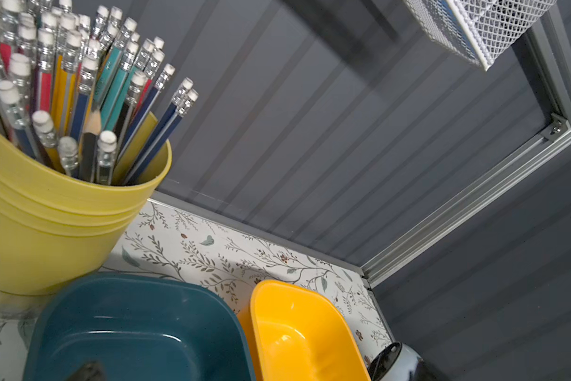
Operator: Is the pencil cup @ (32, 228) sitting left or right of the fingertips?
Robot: left
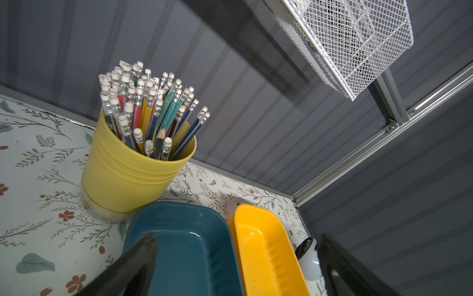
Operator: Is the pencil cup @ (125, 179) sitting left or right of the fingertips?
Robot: left
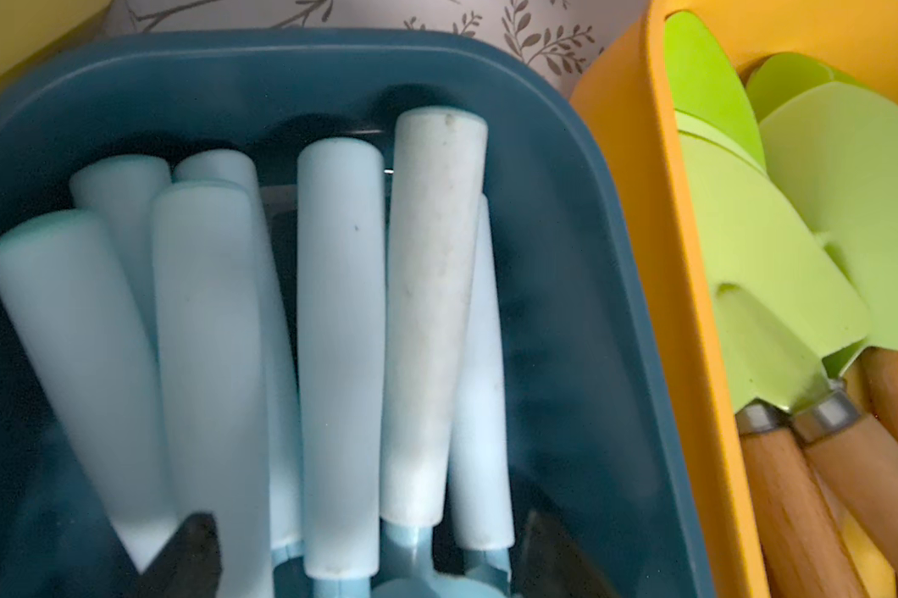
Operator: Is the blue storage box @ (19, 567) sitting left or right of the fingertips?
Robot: left
